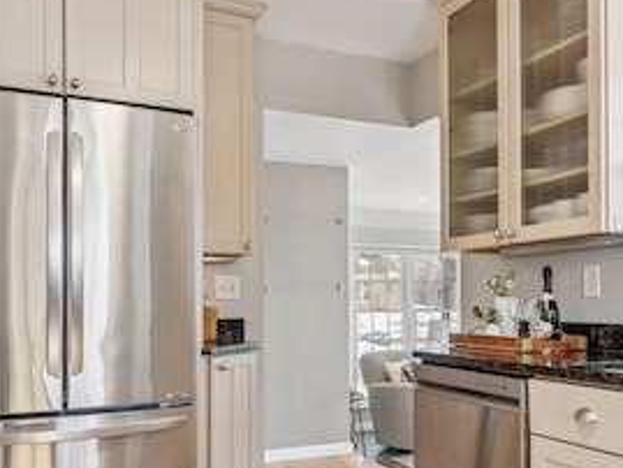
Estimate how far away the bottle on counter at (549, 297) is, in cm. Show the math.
Edge pixels: (545, 265), (551, 337)
True size ≈ 28.1 cm
Size in pixels = √((551 - 545)² + (337 - 265)²) = 72 px
Focal length ≈ 680 px
Distance = focal length · true size / size in pixels = 680 · 28.1 / 72 = 265.4 cm
